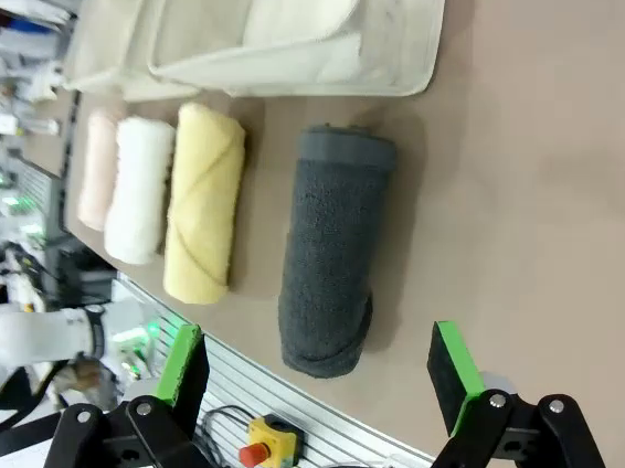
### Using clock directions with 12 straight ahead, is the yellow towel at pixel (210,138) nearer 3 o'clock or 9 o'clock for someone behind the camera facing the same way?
9 o'clock

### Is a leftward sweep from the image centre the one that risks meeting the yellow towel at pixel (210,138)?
yes

